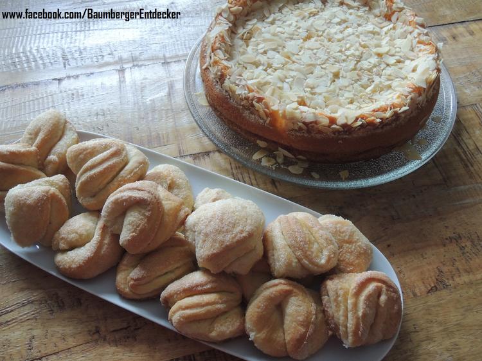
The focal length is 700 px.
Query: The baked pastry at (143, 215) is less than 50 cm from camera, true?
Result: No
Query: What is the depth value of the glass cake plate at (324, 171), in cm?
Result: Around 81.2 cm
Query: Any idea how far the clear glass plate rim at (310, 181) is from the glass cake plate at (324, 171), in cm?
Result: Around 3.7 cm
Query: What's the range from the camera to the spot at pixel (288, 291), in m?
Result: Around 0.661 m
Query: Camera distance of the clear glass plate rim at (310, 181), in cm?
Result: Around 78.3 cm
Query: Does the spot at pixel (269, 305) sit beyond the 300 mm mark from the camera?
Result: Yes
